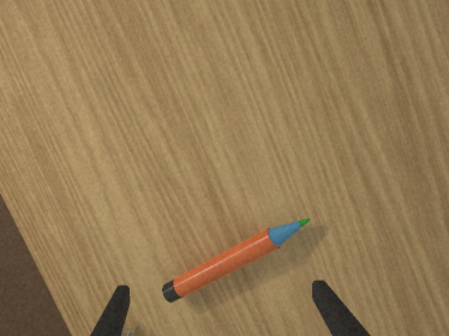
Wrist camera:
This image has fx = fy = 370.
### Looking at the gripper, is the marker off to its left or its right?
right

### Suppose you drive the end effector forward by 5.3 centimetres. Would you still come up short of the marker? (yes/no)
yes

